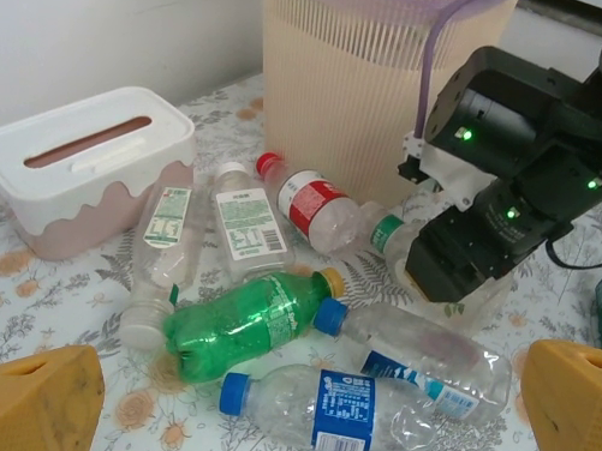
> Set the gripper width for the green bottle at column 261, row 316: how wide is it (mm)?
58 mm
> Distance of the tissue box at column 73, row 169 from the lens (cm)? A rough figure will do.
43 cm
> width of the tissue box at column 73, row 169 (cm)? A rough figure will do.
18 cm
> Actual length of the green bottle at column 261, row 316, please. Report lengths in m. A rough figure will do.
0.16 m
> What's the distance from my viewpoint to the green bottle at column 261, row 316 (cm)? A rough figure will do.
38 cm
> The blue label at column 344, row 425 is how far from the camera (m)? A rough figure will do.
0.33 m
